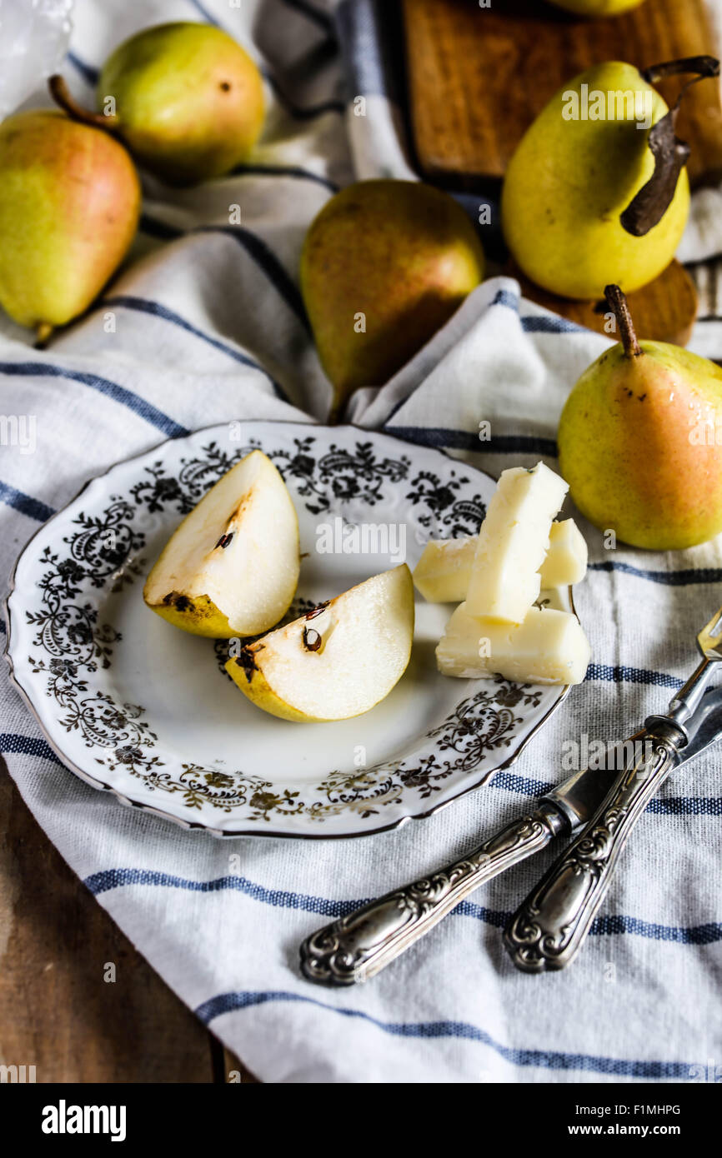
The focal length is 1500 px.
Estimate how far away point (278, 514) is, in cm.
49.8
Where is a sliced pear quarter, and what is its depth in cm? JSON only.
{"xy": [333, 655], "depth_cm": 45.0}
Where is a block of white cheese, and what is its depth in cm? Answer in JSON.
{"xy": [458, 561], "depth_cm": 47.7}
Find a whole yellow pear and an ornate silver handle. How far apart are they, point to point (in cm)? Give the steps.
Whole yellow pear: pixel (385, 276), depth ≈ 56.7 cm
Ornate silver handle: pixel (418, 905), depth ≈ 40.8 cm
Offset in the image plane ≈ 20.4 cm
Depth offset = 56.7 - 40.8 = 15.9 cm
Total distance = √(offset in the image plane² + depth offset²) = √(20.4² + 15.9²) = 25.9 cm
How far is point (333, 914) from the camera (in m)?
0.419
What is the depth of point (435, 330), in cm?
57.6
